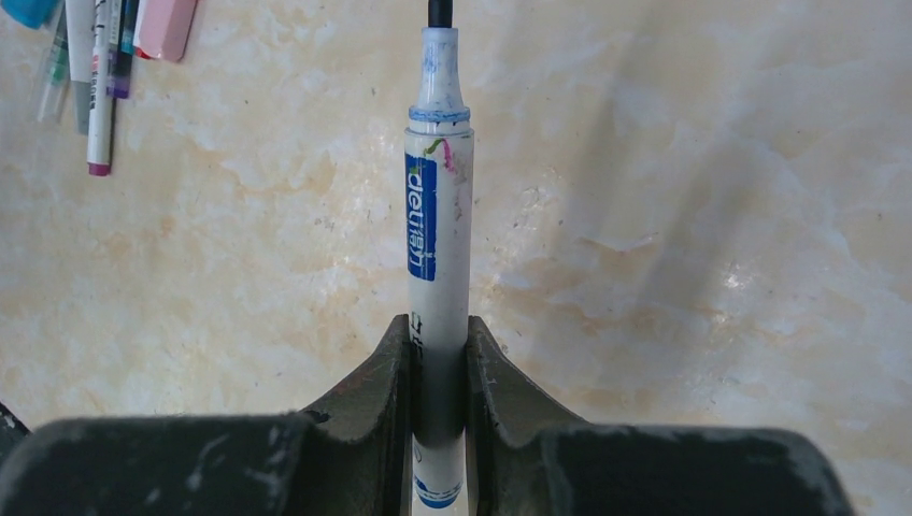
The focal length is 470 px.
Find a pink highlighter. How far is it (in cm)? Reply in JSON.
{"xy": [159, 43], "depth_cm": 23.7}
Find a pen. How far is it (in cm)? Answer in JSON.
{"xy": [99, 101], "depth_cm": 26.3}
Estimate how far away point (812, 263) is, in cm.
15.3
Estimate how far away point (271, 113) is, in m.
0.230
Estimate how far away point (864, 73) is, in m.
0.143
